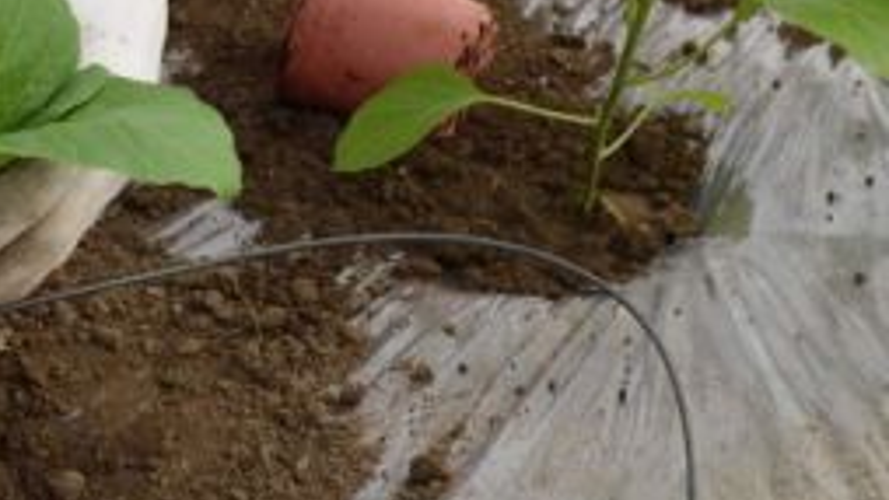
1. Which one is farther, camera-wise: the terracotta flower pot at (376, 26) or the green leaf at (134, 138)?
terracotta flower pot
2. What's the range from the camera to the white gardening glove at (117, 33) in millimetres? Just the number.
1188
